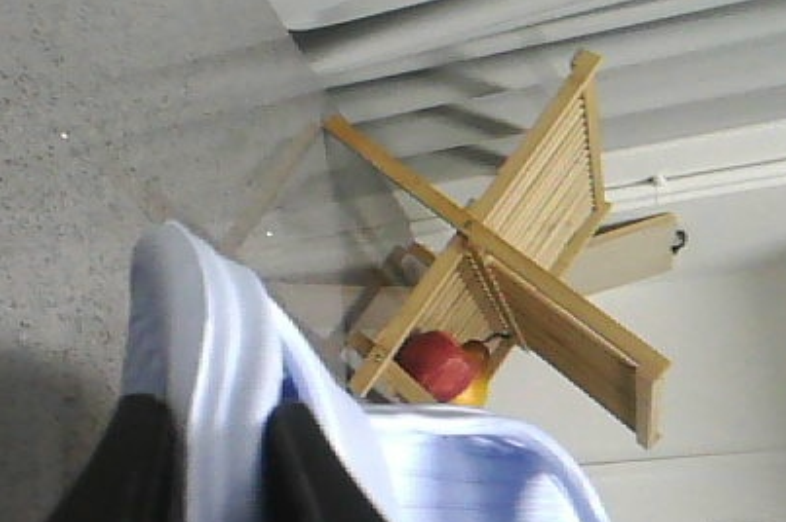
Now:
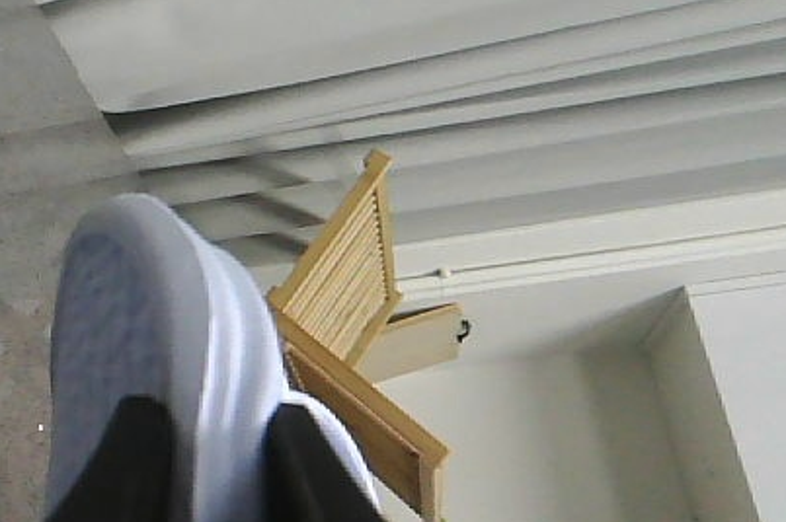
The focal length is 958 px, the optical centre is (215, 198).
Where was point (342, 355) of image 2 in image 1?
[547, 266]
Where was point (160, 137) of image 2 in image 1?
[349, 50]
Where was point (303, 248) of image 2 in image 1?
[502, 160]
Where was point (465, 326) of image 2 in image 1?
[680, 236]
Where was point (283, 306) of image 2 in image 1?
[483, 218]
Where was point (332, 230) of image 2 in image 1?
[535, 139]
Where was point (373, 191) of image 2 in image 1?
[580, 95]
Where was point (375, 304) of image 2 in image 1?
[581, 216]
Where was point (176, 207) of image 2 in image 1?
[366, 121]
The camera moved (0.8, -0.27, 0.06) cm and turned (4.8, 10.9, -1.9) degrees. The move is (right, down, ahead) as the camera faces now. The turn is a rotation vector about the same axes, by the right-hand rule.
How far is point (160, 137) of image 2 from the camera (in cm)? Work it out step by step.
Match in image 1: (349, 50)
Lens distortion: small
Corrected for the turn = (349, 50) rotated by (-4.8, -10.9, 1.9) degrees = (169, 134)
Shift in x = 169 − 160 = 9 px, too small to triangulate
Estimated depth ≈ 105.0 cm
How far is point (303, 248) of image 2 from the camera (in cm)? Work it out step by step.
Match in image 1: (502, 160)
Lens distortion: small
Corrected for the turn = (502, 160) rotated by (-4.8, -10.9, 1.9) degrees = (312, 247)
Shift in x = 312 − 303 = 9 px, too small to triangulate
Estimated depth ≈ 130.7 cm
